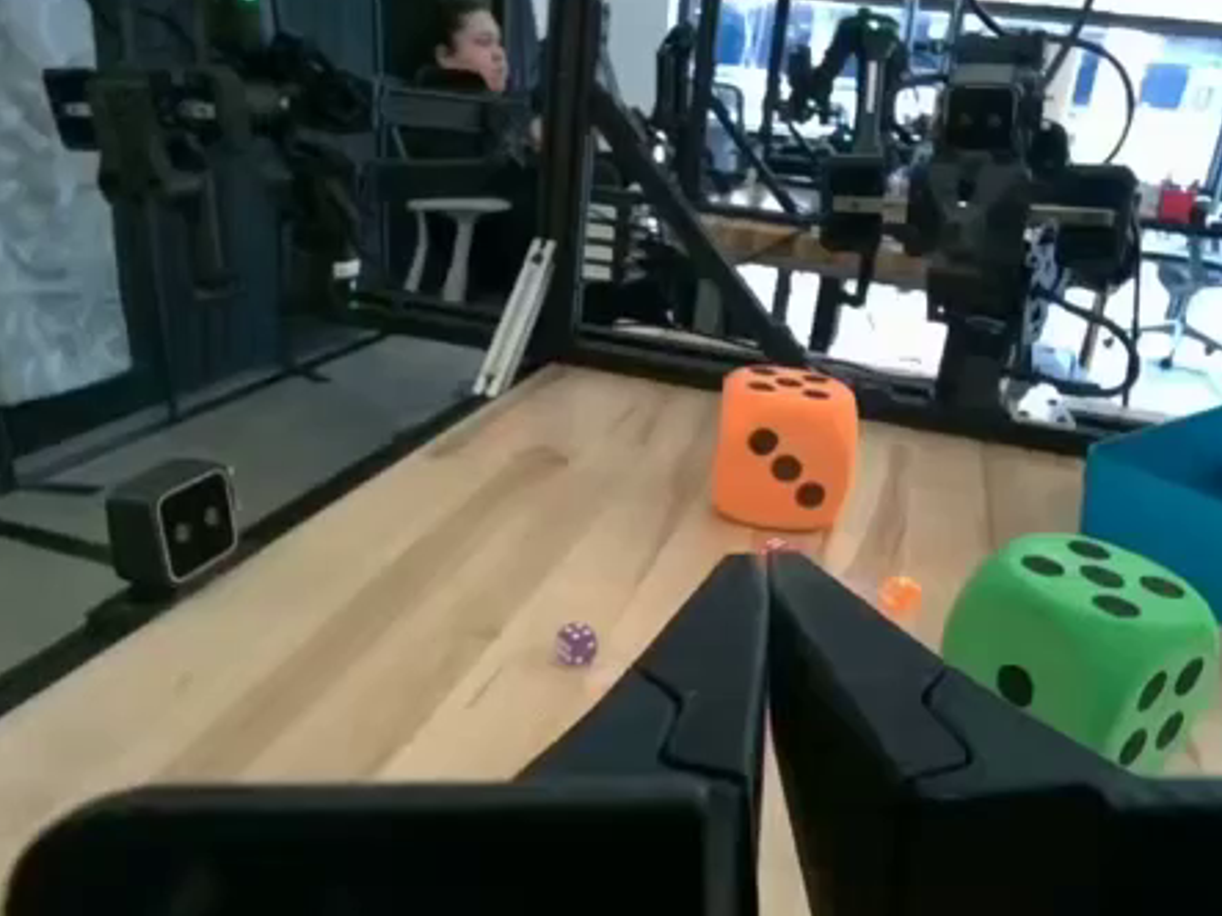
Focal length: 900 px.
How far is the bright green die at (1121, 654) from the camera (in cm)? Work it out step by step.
Real size ≈ 9.8 cm
Edges: (977, 573), (1205, 702)
Size in pixels = √((1205 − 977)² + (702 − 573)²) = 262 px
Depth = focal length × real size / size in pixels = 900 × 9.8 / 262 = 33.7 cm
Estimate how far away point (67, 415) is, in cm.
238.1
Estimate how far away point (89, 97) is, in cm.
66.5
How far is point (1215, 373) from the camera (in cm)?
422.5
